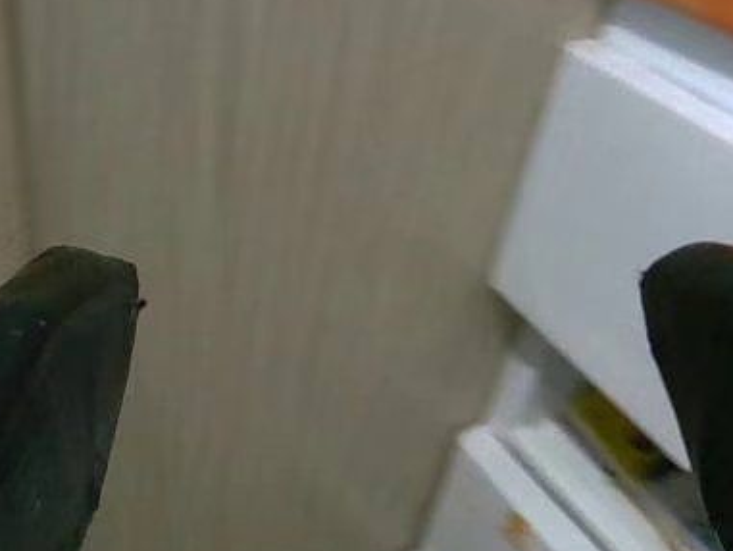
Check which of the point at 495,135 and the point at 131,39 is farther from the camera. Answer in JSON.

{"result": "point at 495,135"}

What's the range from the camera to the point at 401,280 (centimetres)? Answer in JSON.

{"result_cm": 38}

So how much further back is the point at 399,247 than the point at 718,76, then (centimetres)? Answer in JSON.

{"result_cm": 5}

